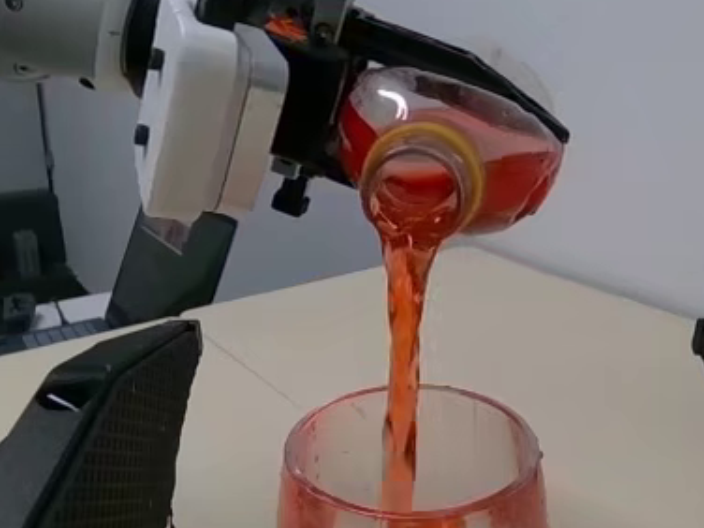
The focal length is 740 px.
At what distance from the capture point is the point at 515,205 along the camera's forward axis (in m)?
0.218

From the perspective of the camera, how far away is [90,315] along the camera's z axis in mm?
1074

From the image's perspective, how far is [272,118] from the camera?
182mm

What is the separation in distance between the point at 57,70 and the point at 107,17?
0.108ft

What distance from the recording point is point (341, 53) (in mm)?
218

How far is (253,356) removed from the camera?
0.641 metres

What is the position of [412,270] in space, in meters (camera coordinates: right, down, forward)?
(0.017, 0.002, 0.210)

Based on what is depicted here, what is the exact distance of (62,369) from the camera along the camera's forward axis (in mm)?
76

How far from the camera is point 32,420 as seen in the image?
6.9 centimetres

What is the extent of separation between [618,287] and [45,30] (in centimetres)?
65.5

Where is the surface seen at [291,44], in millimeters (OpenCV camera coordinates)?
(-18, -64, 216)

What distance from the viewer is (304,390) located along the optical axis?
1.890 feet

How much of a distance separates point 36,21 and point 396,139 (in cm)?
11.9

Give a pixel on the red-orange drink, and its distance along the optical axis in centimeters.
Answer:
(401, 354), 21.9 centimeters

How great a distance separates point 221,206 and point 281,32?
6.4cm
